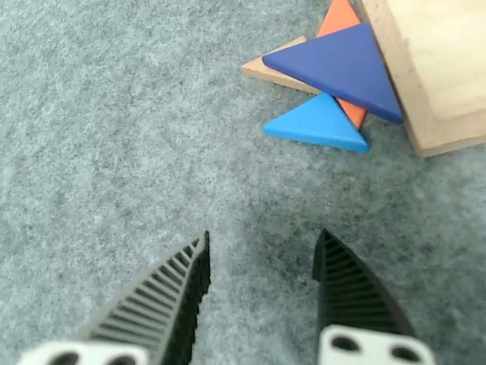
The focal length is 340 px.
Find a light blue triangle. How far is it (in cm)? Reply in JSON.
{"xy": [317, 122], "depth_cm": 14.1}
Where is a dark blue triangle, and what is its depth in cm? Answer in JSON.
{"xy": [339, 62], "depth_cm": 14.1}
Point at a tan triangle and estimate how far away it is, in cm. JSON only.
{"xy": [254, 68], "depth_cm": 15.9}
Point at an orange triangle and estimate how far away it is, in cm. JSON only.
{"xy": [342, 17], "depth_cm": 15.1}
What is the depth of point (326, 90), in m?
0.14
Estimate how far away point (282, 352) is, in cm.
13.3
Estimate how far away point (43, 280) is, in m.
0.17
